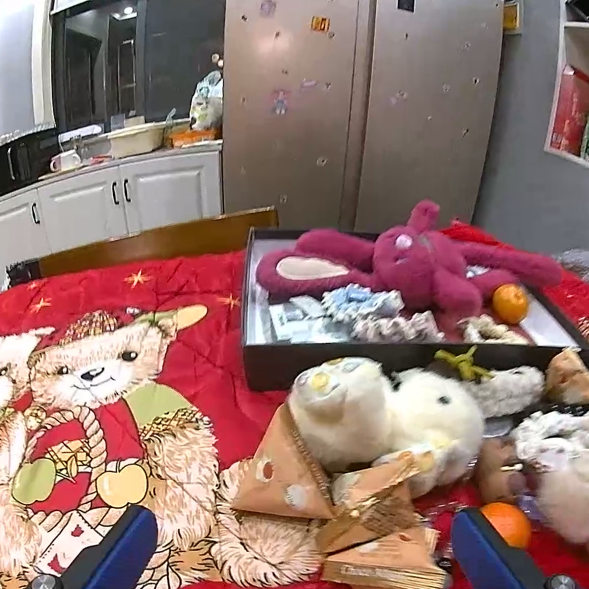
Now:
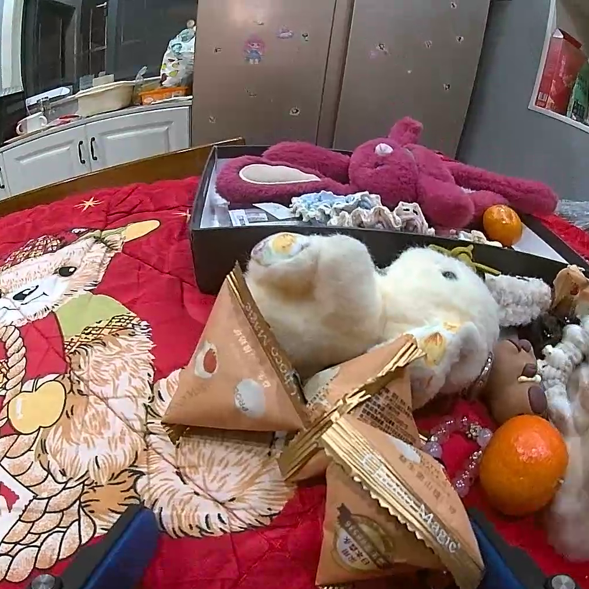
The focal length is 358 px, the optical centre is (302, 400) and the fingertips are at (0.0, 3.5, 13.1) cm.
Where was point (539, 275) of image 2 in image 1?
[535, 363]
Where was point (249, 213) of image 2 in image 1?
[287, 310]
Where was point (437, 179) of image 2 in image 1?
[450, 272]
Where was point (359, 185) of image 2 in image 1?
[382, 277]
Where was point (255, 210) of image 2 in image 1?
[292, 306]
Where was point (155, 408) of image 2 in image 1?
[222, 493]
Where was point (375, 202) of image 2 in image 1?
[395, 304]
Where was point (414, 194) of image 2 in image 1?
[430, 287]
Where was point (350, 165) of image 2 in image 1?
[374, 255]
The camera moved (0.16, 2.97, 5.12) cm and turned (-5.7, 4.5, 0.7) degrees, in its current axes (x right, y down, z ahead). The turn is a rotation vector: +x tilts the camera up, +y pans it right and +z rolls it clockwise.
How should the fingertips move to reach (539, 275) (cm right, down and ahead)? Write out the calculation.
Match in image 1: (535, 363)
Lens distortion: too large to triangulate
Estimated depth ~ 19.5 cm
Right of the camera ~ 16.3 cm
Down from the camera ~ -8.6 cm
From the fingertips = (right, down, depth) - fingertips = (16.3, -8.6, 19.5) - (0.0, 3.5, 13.1) = (16.3, -12.1, 6.4) cm
Between the fingers? no
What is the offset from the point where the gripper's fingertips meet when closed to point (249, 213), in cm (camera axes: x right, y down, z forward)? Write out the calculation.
Match in image 1: (287, 310)
Lens distortion: too large to triangulate
Estimated depth ~ 22.5 cm
Right of the camera ~ -3.7 cm
Down from the camera ~ -13.1 cm
From the fingertips = (right, down, depth) - fingertips = (-3.7, -13.1, 22.5) - (0.0, 3.5, 13.1) = (-3.7, -16.6, 9.4) cm
Between the fingers? no
